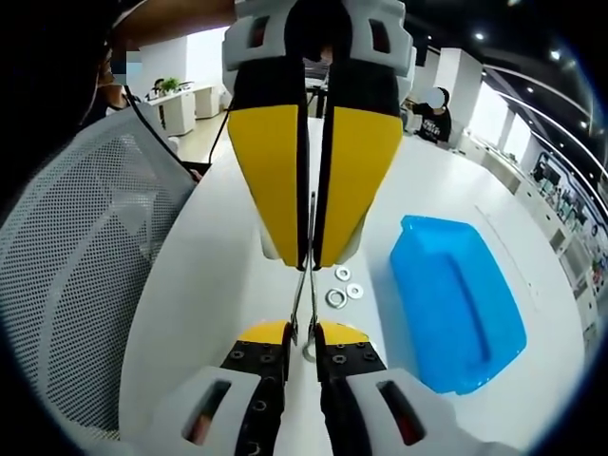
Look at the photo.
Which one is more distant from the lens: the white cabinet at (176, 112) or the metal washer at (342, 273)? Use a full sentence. Of the white cabinet at (176, 112) and the metal washer at (342, 273), the one farther from the camera is the white cabinet.
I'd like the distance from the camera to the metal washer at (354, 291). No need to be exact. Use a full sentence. The estimated depth of the metal washer at (354, 291) from the camera is 174 millimetres.
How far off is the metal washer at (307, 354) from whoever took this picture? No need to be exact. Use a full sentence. The estimated depth of the metal washer at (307, 354) from the camera is 130 millimetres.
